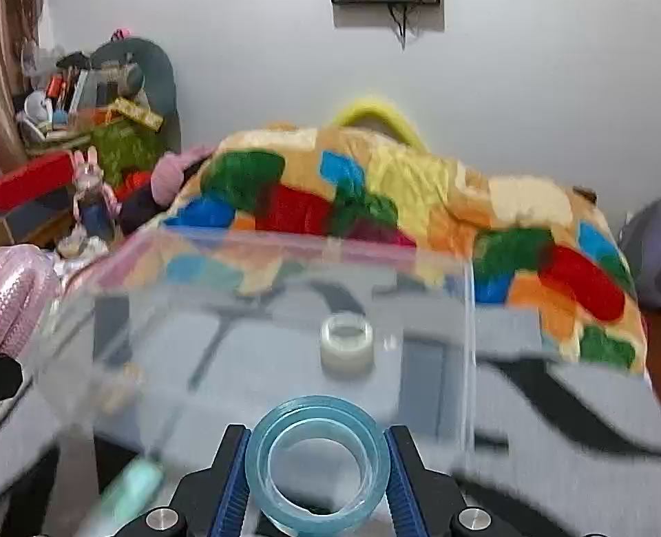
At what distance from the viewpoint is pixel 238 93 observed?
170.5 cm

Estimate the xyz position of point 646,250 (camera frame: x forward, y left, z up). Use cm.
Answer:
(131.0, -121.7, 12.4)

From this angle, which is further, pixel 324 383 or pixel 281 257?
pixel 281 257

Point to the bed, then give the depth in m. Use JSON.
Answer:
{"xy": [563, 429], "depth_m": 0.239}

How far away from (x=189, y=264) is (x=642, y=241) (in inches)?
65.59

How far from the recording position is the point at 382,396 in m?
0.27

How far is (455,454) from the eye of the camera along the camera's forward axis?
15.4 centimetres

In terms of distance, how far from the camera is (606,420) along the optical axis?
0.24 m

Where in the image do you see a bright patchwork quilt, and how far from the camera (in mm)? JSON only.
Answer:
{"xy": [391, 202], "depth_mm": 838}

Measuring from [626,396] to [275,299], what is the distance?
0.29 metres

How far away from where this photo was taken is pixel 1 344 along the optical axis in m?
0.13

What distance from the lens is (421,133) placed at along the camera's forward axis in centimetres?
163.6

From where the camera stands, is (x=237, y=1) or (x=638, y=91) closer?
(x=638, y=91)

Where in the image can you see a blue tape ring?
[319, 467]

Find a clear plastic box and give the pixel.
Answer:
(253,319)

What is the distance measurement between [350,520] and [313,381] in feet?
0.64

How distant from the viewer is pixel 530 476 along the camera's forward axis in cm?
21.1

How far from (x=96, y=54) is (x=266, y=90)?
2.844 feet

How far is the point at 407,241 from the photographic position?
77.2 centimetres

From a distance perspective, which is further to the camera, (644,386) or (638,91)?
(638,91)

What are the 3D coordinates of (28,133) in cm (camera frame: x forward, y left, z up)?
(151.7, 134.7, 68.2)

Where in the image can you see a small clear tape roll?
[348, 344]
